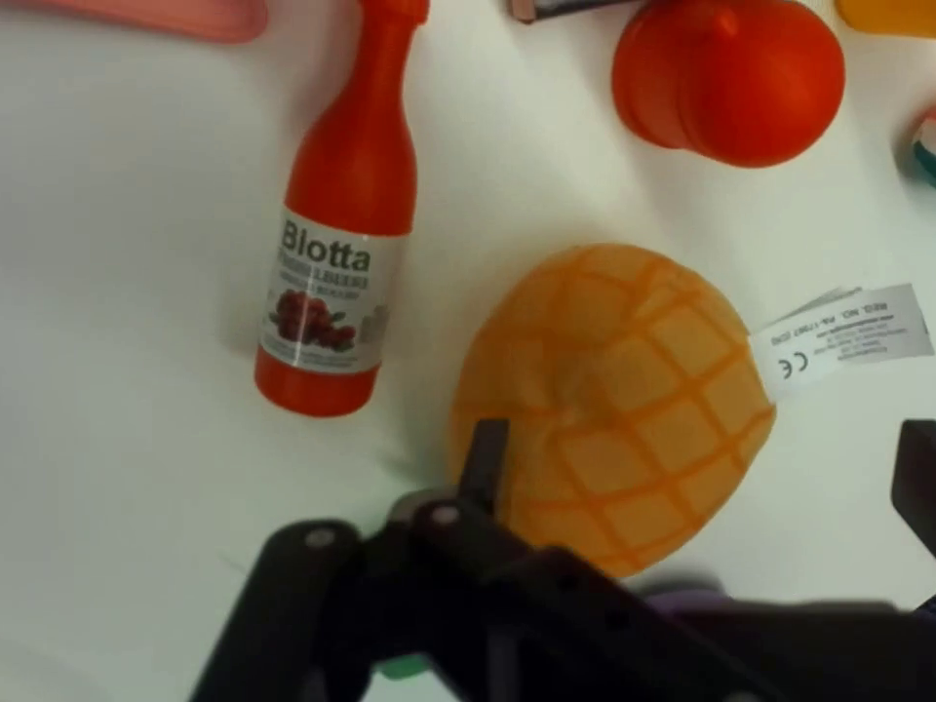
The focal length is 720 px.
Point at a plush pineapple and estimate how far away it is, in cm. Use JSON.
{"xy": [615, 395], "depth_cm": 17.6}
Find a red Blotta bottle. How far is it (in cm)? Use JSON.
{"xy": [334, 284], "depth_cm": 17.8}
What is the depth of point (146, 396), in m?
0.20
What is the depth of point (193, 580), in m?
0.24
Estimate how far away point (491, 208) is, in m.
0.22
